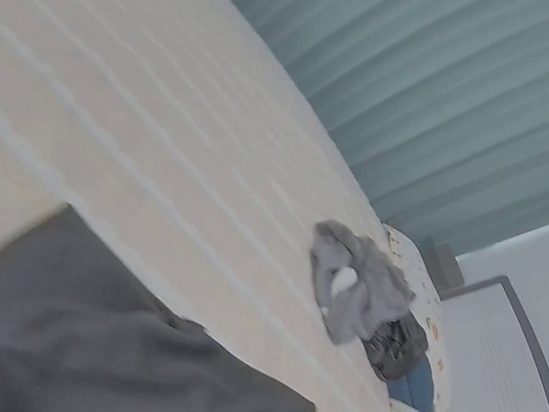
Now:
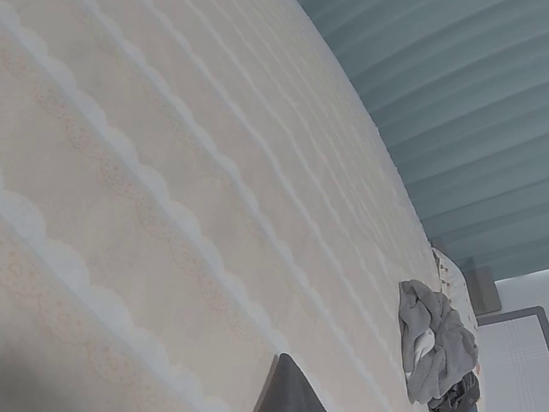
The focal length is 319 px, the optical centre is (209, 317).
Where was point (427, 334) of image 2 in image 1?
[346, 270]
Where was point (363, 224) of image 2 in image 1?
[254, 155]
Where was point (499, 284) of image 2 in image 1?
[461, 259]
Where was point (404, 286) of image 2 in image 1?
[319, 227]
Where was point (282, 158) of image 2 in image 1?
[126, 74]
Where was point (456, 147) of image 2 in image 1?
[402, 122]
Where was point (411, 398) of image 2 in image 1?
[333, 340]
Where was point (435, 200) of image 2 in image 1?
[387, 178]
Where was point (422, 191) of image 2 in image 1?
[373, 170]
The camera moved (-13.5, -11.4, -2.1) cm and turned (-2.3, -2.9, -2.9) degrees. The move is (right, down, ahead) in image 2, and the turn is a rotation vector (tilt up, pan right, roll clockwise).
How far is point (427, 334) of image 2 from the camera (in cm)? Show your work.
Same point in image 1: (346, 270)
Lens distortion: too large to triangulate
Depth by eye: about 49.1 cm
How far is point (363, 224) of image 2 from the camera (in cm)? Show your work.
Same point in image 1: (254, 155)
Lens distortion: too large to triangulate
Depth by eye: about 45.6 cm
